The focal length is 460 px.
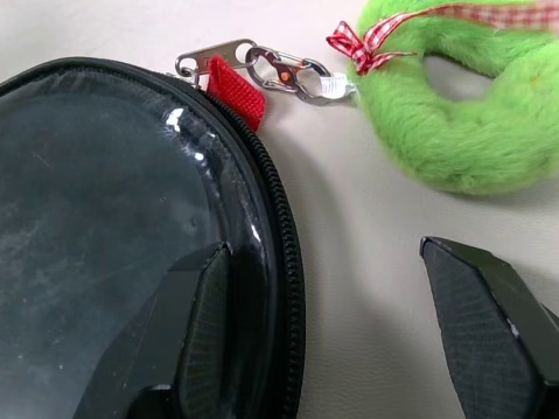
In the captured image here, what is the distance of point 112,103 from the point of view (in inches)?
5.25

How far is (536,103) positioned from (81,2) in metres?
0.196

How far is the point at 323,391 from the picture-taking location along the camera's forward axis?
97 millimetres

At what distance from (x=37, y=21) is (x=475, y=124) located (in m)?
0.201

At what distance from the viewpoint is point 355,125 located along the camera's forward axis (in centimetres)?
13.4

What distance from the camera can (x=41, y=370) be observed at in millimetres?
105

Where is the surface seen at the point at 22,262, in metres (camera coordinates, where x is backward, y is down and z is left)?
(-0.122, 0.014, 0.069)

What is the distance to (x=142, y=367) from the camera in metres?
0.064

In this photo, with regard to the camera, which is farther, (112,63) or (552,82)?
(112,63)

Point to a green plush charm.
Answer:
(474, 99)

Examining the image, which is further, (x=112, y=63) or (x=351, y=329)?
(x=112, y=63)

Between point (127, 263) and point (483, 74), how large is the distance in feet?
0.352

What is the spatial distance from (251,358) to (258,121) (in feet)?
0.228

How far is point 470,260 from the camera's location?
0.082 metres

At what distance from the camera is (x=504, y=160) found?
3.74 inches

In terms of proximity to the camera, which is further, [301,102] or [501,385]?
[301,102]

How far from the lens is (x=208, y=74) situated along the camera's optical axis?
0.137 m

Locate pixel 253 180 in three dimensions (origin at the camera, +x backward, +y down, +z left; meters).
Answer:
(-0.106, -0.007, 0.006)
